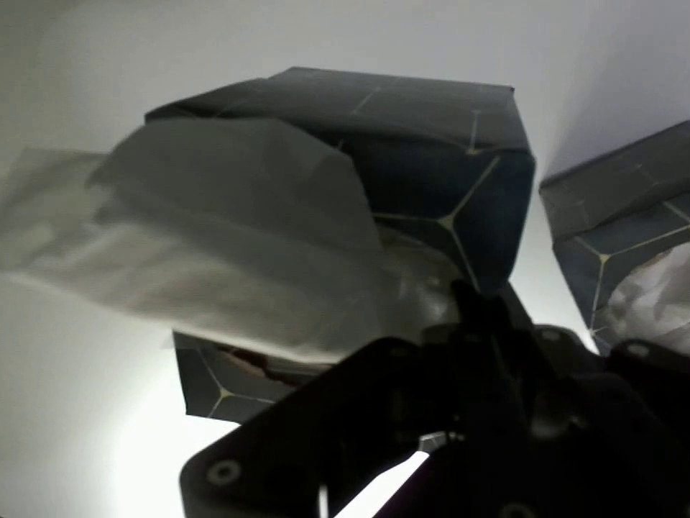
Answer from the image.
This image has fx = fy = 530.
(1) Find the distance between the spot at pixel (622, 102) and the camera. Give it in mm. No need to be exact.
Solution: 343
(2) Could you estimate how far the spot at pixel (430, 228) is from the camera? Give it in mm. No need to be exact.
Solution: 156
(3) dist the spot at pixel (205, 199) to the spot at pixel (208, 407)? Give it in mm. No need to be exact.
Solution: 85
(4) The spot at pixel (205, 199) — depth? Give it in mm. No need to be exact.
Solution: 147
(5) How far into the scene is the spot at pixel (175, 201), counting from the camera? Give it in mm. No need to be exact.
Solution: 144
